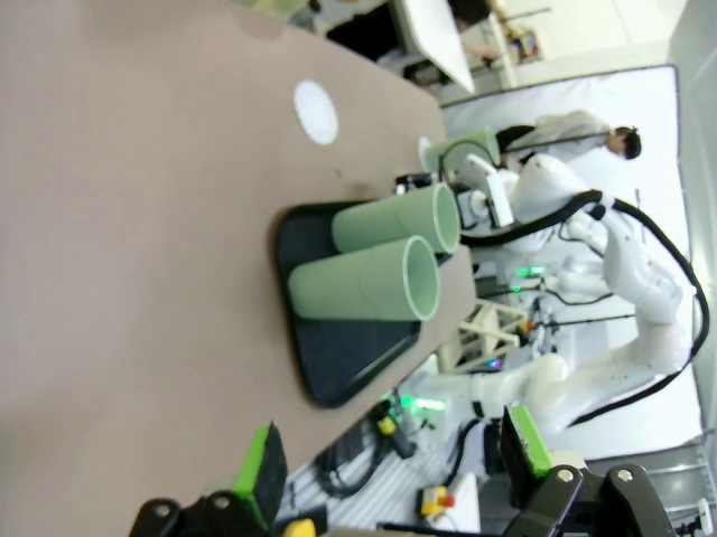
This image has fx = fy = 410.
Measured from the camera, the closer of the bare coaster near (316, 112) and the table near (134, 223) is the table.
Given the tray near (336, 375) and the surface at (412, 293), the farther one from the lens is the tray near (336, 375).
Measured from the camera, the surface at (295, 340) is nineteen inches away.
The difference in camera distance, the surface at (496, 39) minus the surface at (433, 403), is sixty-three inches.
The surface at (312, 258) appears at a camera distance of twenty-one inches.
